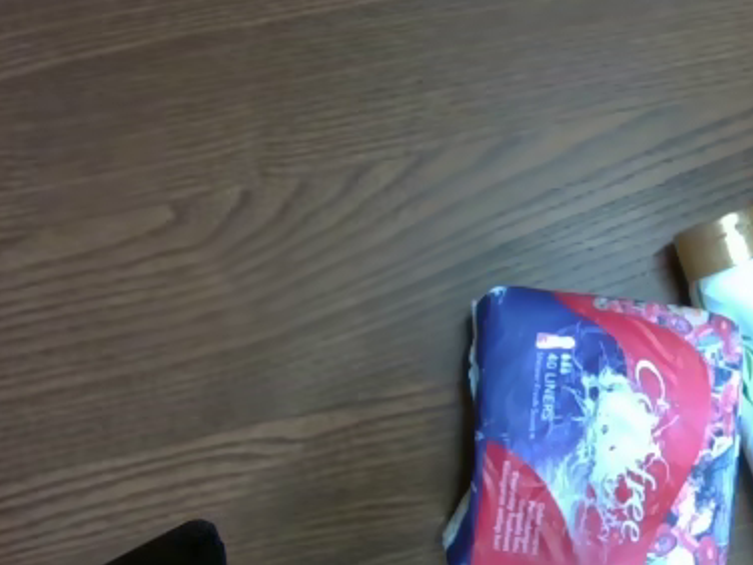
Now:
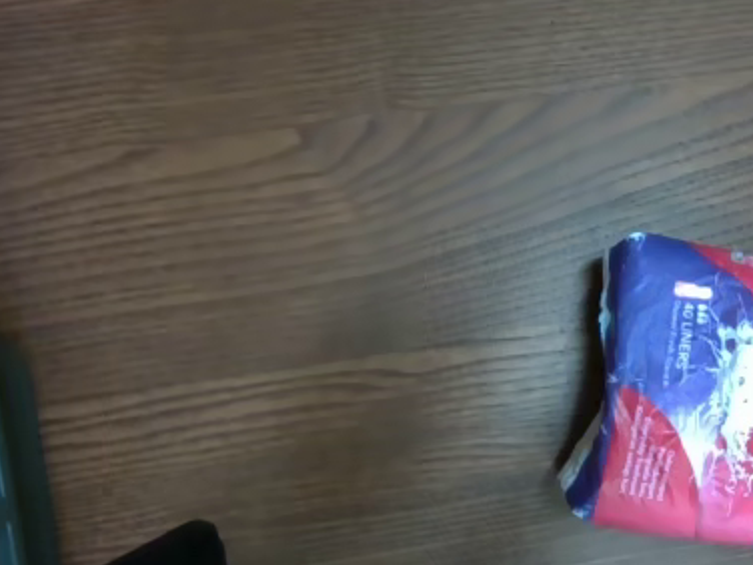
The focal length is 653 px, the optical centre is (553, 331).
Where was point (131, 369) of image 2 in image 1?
[11, 458]
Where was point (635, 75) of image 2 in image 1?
[506, 126]
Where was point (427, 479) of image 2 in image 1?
[319, 545]
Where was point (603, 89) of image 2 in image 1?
[474, 142]
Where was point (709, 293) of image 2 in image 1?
[572, 342]
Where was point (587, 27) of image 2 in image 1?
[455, 82]
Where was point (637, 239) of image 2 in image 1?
[498, 293]
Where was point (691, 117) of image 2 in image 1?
[564, 163]
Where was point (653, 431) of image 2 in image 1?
[522, 485]
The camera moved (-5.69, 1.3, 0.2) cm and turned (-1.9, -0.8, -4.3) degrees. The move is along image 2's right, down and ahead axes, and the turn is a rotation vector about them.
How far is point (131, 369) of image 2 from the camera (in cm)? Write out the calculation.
In image 1: (11, 458)
Lens distortion: too large to triangulate
Estimated depth ≈ 32.1 cm
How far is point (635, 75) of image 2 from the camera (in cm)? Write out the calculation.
In image 1: (506, 126)
Lens distortion: small
With the camera's turn undone = (506, 126) rotated by (1.9, 0.8, 4.3) degrees = (531, 99)
Shift in x = 531 − 635 = -104 px
Pixels from centre = 531 − 553 = -22 px
Depth = (focal length × move right − pixels from centre × move ahead) ÷ shift = (653 × (-5.69) − (-22) × 0.2) ÷ (-104) = (-3715.57 − (-4.4)) ÷ (-104) = -3711.17 ÷ (-104) = 35.7 cm
